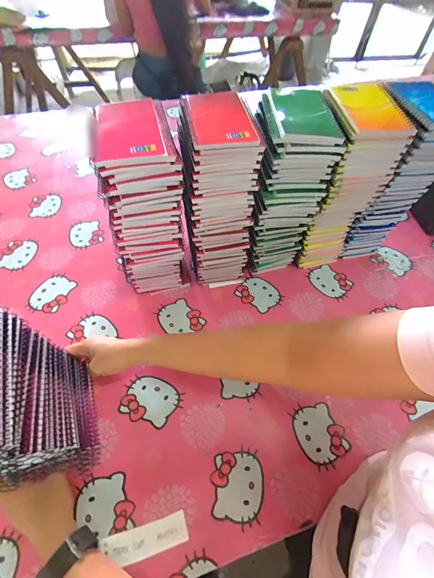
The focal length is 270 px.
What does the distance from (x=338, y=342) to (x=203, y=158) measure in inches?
10.43

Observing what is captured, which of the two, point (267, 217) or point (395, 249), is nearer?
point (267, 217)

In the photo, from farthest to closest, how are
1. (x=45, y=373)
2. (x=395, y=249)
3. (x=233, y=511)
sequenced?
(x=395, y=249) → (x=233, y=511) → (x=45, y=373)

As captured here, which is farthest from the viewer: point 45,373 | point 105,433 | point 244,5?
point 244,5

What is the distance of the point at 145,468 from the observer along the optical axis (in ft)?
1.267

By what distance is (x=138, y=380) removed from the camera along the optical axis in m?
0.449

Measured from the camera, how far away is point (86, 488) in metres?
0.369

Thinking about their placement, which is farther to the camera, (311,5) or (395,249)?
(311,5)

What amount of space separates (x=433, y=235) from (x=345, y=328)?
0.575m

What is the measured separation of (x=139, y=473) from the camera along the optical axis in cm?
38.3

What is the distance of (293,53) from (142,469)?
2.315 metres

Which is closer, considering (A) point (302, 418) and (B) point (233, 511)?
(B) point (233, 511)

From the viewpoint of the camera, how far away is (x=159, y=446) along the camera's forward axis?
0.401 metres

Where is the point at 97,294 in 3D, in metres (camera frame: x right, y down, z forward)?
(-0.236, 0.011, 0.534)

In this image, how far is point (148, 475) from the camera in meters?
0.382

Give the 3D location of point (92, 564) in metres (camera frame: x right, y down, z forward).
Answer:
(-0.126, 0.279, 0.274)

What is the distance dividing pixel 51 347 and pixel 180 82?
1460mm

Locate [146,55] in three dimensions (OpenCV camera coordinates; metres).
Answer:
(-0.339, -1.133, 1.314)

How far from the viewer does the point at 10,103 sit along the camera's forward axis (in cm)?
167.1

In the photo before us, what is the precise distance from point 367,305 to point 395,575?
430mm

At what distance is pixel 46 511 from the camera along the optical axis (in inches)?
11.54

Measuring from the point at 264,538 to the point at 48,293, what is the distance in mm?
531

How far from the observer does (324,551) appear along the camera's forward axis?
32.4 cm
